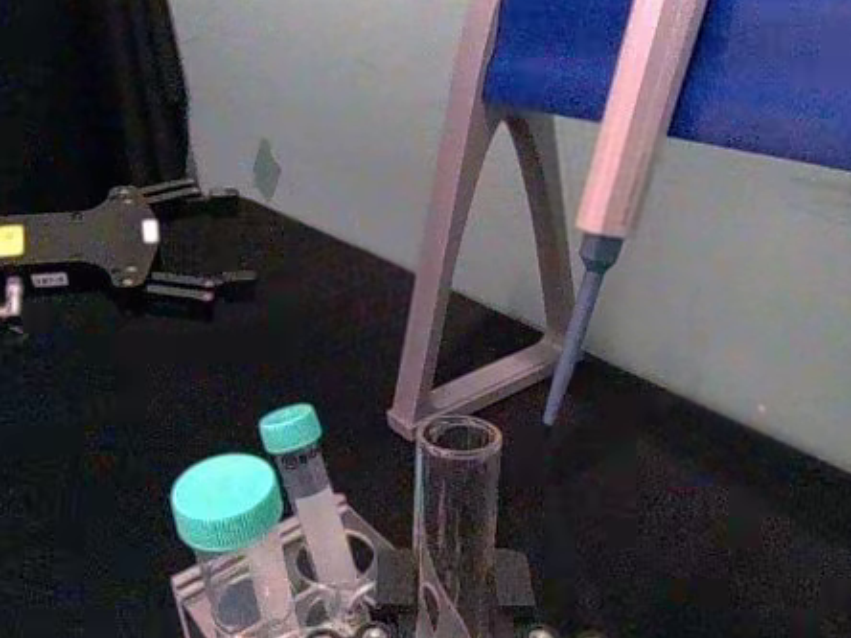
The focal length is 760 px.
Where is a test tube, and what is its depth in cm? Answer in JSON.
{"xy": [457, 487], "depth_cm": 14.1}
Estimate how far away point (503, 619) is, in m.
0.14
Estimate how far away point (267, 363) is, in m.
0.58
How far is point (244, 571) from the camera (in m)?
0.24
